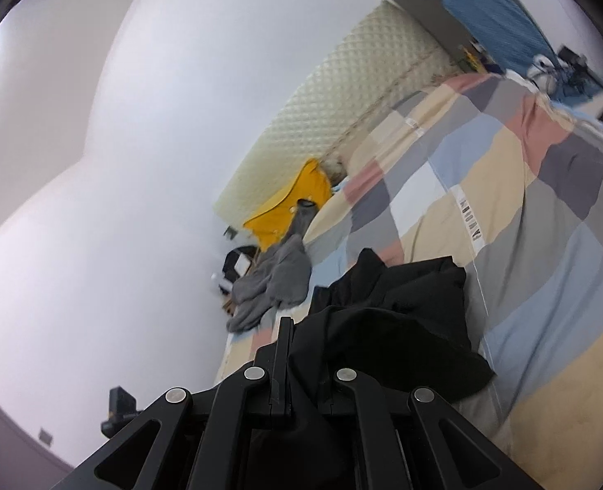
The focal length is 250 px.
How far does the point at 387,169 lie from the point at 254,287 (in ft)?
2.53

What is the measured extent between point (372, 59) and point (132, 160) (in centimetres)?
183.1

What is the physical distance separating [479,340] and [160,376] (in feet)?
5.61

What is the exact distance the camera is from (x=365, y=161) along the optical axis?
3.336ft

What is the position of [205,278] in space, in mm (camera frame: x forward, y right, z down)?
(1925, -777, 267)

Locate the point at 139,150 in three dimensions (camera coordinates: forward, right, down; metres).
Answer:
(1.561, -1.234, -0.745)

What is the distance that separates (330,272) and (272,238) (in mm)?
757

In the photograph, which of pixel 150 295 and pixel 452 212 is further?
pixel 150 295

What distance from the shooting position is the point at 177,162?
1599mm

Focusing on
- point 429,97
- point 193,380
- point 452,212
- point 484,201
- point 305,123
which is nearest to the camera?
point 484,201

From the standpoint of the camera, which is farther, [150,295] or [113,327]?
[150,295]

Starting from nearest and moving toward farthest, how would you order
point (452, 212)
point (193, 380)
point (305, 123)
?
point (452, 212)
point (305, 123)
point (193, 380)

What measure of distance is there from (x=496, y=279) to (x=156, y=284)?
192.4cm

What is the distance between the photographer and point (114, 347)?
119.3 cm

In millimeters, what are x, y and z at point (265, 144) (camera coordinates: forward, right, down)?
(1369, -203, -580)

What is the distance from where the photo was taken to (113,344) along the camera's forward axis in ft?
3.92

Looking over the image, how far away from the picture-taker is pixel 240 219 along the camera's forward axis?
1695 mm

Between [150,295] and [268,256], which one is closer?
[268,256]

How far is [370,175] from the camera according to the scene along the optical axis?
913 millimetres

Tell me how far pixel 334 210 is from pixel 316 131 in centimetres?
54.1

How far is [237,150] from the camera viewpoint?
1.49 meters

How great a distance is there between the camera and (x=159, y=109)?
1.35m

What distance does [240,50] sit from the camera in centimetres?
108.0
